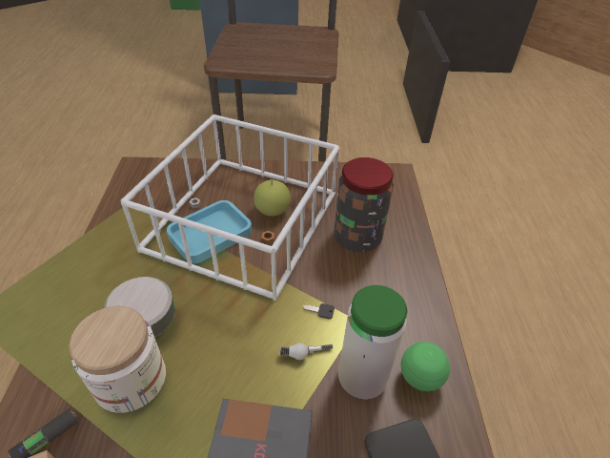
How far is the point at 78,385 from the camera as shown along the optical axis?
53.6 cm

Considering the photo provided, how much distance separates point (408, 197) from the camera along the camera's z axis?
0.801m

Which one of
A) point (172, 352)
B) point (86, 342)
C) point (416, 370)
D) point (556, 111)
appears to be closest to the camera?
point (86, 342)

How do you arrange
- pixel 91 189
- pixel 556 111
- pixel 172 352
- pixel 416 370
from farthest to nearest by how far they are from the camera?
1. pixel 556 111
2. pixel 91 189
3. pixel 172 352
4. pixel 416 370

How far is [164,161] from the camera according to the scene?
26.83 inches

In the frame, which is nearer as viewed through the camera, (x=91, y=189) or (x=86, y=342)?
(x=86, y=342)

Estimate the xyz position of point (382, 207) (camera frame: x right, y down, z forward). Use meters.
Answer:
(0.110, -0.030, 0.640)

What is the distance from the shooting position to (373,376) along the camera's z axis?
49.0cm

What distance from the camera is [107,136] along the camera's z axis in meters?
1.977

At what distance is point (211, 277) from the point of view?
653mm

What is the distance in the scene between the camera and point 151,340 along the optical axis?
1.606 feet

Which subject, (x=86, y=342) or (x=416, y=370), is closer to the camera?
(x=86, y=342)

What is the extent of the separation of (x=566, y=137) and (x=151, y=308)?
6.937 ft

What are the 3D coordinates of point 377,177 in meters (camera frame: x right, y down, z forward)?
(0.101, -0.071, 0.625)

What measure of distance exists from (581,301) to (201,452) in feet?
4.400

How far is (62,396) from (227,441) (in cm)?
30.6

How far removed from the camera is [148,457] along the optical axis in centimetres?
48.1

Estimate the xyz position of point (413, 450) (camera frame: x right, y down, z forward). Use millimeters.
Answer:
(117, 239, 486)

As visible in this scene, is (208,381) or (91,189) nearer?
(208,381)

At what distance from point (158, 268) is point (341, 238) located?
27.8 cm

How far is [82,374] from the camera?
1.507ft

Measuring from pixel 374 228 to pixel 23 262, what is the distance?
1.288 meters

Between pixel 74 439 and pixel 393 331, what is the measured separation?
0.366 m
